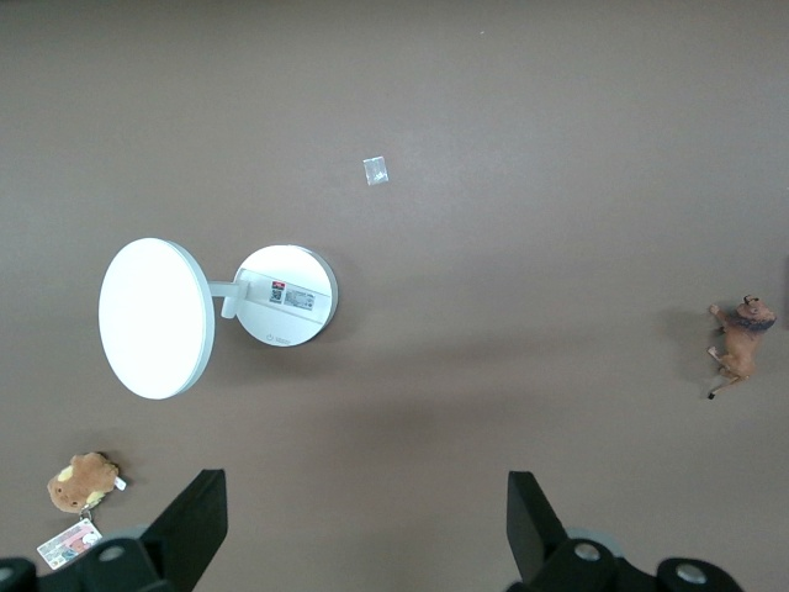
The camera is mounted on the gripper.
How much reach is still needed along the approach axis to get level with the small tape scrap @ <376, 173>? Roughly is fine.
Approximately 0.41m.
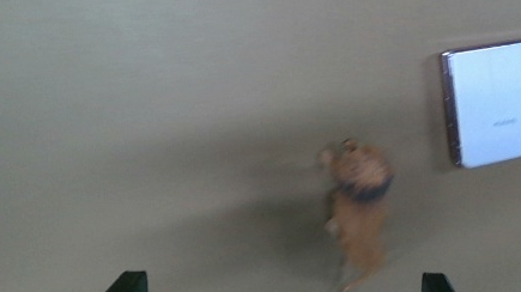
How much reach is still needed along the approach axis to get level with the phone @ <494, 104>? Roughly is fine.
Approximately 0.17m.
